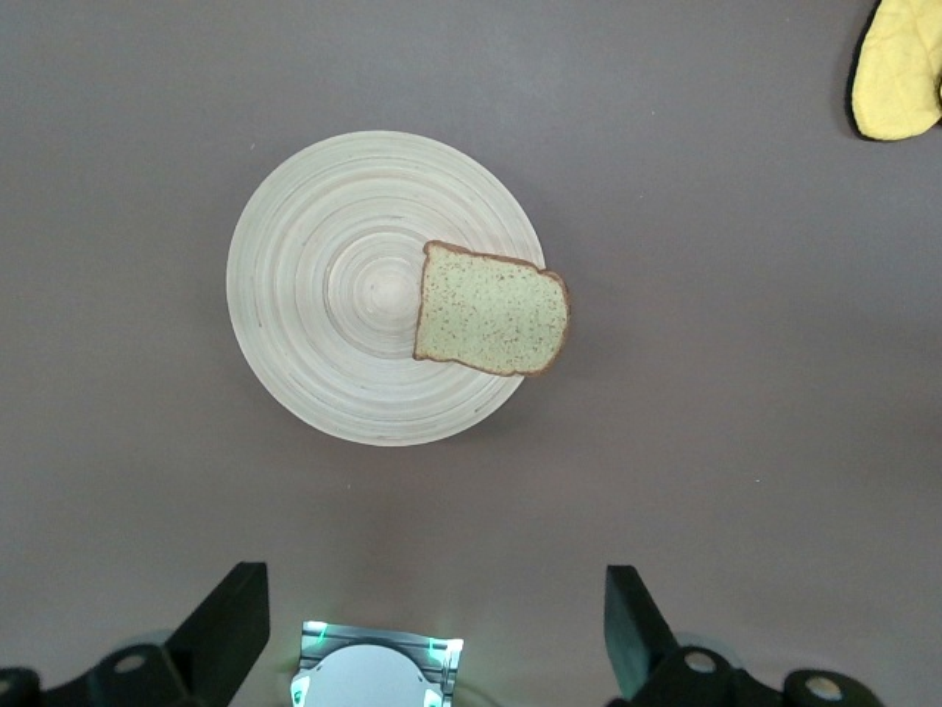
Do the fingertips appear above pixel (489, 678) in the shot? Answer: Yes
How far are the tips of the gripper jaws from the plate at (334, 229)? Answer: 0.432 meters
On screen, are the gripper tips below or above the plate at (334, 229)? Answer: Below
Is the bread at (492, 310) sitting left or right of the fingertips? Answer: Right
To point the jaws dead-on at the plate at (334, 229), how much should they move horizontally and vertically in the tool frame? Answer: 0.123 meters to the left; 0.152 meters up
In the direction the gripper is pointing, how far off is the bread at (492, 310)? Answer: 0.373 meters
